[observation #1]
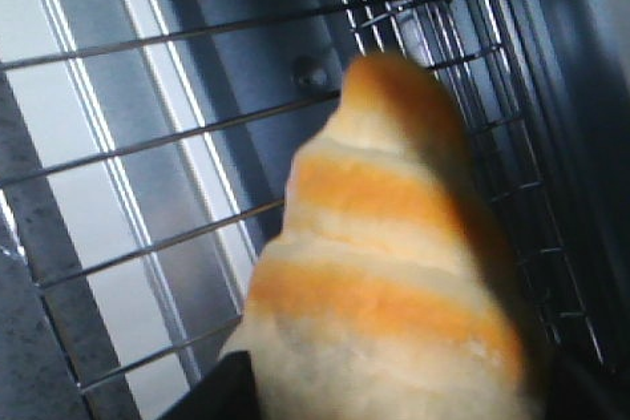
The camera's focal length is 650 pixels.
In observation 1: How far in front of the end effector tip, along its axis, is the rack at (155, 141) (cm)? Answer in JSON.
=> {"result_cm": 9.7}
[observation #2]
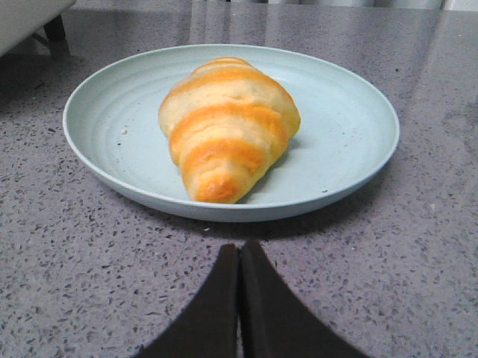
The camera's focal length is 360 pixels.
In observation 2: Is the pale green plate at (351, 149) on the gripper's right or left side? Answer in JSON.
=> {"result": "right"}
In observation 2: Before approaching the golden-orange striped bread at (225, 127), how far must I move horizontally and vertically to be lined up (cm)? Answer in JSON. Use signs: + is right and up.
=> {"right_cm": -0.8, "up_cm": 2.5}
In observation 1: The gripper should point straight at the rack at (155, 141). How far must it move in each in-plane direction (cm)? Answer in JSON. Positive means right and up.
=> {"right_cm": -7.7, "up_cm": 2.3}
